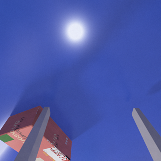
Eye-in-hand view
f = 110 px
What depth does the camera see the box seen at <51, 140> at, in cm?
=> 13.2 centimetres.
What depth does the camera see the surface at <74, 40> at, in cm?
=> 9.6 centimetres.
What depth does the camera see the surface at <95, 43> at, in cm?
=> 9.7 centimetres.
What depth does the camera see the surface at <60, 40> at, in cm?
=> 9.6 centimetres.
